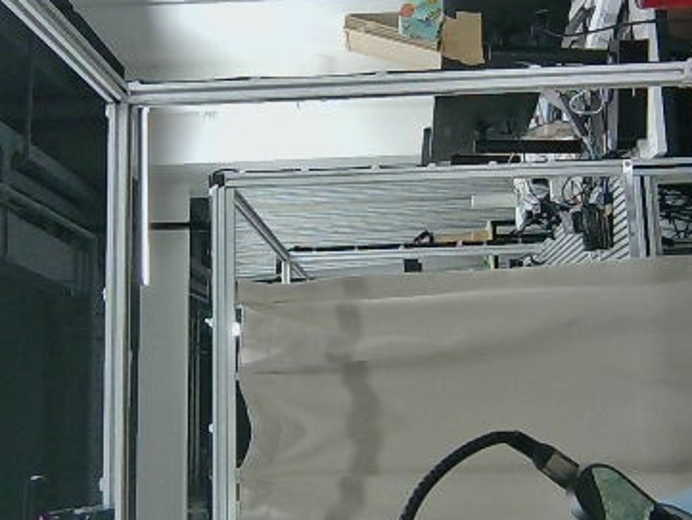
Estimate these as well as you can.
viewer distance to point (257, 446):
1.94m
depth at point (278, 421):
1.95m
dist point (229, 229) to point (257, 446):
0.50m
